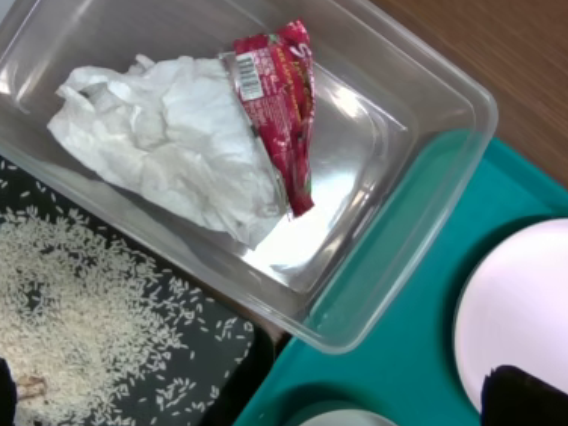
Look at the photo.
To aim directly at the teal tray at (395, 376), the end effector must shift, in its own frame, down.
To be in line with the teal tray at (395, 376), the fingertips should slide 11.8 centimeters right.
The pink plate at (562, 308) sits 41.2 centimeters from the gripper's fingertips.
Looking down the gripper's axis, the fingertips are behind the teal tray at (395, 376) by 23.1 centimeters.
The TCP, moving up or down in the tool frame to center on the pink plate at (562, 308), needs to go 18.1 centimeters down.
